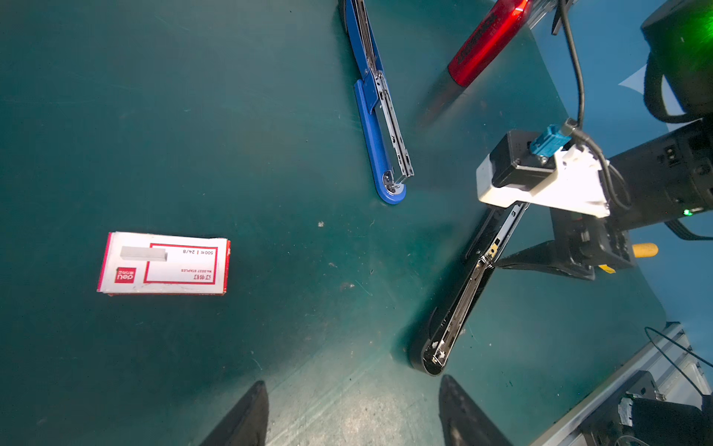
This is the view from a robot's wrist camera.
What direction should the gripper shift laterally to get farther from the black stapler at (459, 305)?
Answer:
left
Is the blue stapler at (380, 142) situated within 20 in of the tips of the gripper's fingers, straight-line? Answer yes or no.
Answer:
yes
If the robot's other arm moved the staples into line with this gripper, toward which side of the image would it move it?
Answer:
right
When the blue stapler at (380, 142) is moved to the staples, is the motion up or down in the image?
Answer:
down
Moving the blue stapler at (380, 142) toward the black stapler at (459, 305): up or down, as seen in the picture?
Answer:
down
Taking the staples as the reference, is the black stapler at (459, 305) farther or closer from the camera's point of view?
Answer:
farther
